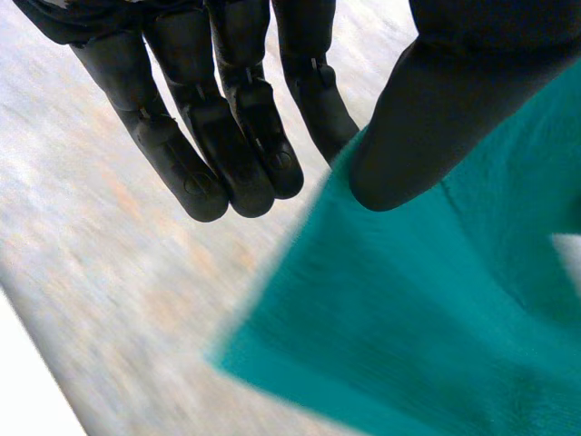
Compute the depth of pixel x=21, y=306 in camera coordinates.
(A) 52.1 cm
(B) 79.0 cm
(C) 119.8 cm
A
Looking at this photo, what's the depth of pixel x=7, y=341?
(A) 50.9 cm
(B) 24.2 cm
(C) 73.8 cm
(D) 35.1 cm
A
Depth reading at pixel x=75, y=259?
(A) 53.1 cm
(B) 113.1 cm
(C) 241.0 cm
A
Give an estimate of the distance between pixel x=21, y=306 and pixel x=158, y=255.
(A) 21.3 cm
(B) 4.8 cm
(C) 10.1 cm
A
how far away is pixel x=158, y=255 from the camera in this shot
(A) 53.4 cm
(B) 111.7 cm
A
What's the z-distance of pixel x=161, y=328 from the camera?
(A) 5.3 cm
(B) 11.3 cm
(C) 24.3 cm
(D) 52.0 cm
D
